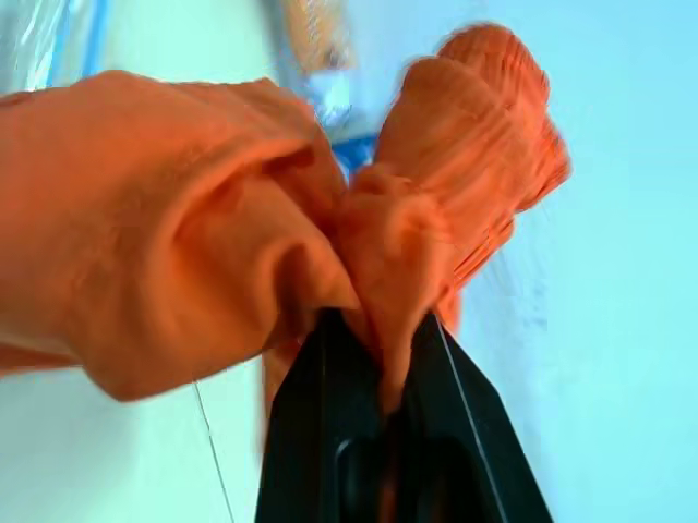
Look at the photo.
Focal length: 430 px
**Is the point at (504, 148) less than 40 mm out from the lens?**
No.

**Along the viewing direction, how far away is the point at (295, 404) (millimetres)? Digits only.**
61

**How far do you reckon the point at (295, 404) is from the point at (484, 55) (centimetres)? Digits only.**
9.2

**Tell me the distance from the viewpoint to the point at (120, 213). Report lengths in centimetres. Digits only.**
7.2

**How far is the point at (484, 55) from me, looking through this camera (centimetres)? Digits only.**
10.4

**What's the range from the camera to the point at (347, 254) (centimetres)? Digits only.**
7.5

